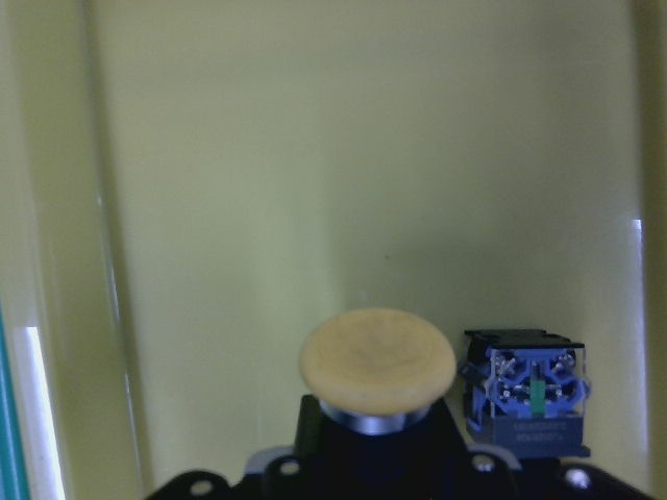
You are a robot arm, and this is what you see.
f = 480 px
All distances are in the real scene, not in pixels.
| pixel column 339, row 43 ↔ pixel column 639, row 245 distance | 14.1 centimeters. |
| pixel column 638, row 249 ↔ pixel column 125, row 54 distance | 20.8 centimeters. |
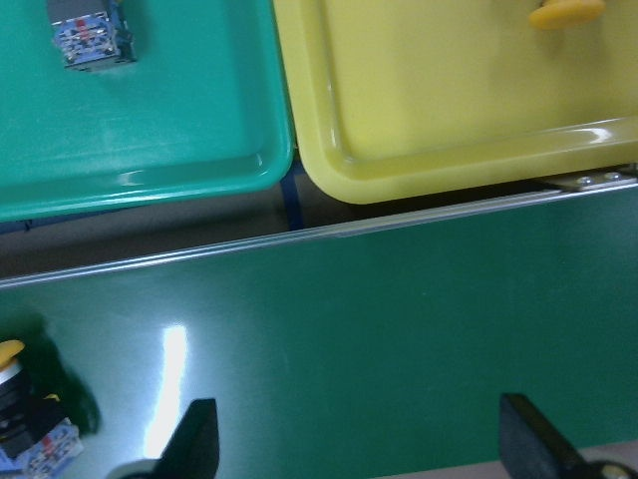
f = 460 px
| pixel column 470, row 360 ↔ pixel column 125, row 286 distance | 19.4 centimeters. |
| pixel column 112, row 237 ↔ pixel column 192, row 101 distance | 10.8 centimeters. |
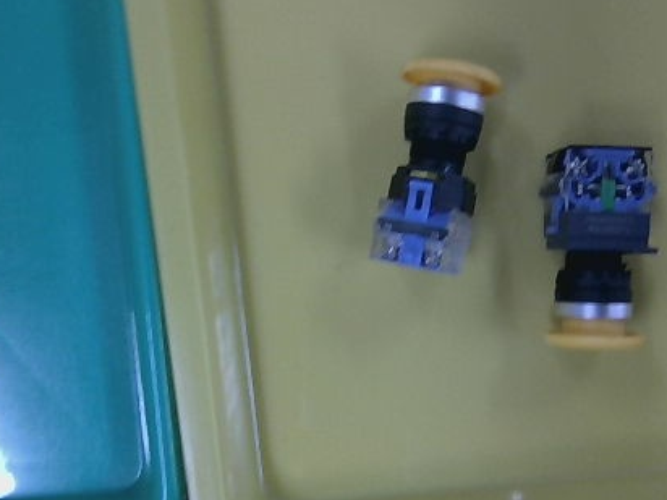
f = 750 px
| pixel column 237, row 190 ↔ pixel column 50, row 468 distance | 13.7 centimeters. |
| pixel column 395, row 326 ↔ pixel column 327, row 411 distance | 4.5 centimeters. |
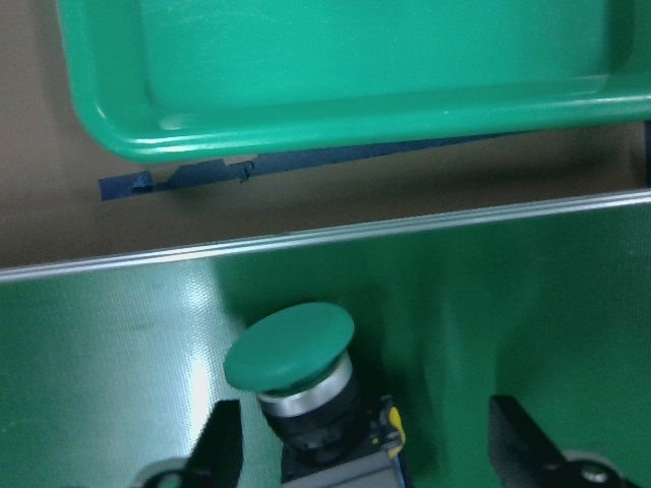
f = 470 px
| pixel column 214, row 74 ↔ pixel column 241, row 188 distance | 5.1 centimeters. |
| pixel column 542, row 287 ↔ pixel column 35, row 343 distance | 16.7 centimeters. |
